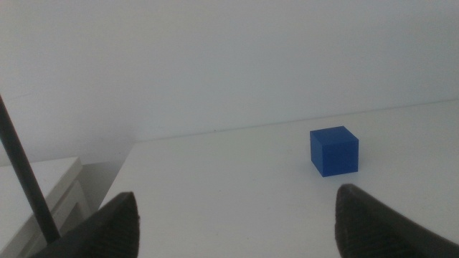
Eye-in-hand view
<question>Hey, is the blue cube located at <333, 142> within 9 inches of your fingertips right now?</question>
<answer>no</answer>
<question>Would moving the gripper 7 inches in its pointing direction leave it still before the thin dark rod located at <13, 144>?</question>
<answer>yes</answer>
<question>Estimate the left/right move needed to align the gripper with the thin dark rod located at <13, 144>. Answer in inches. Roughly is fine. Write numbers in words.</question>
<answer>left ten inches</answer>
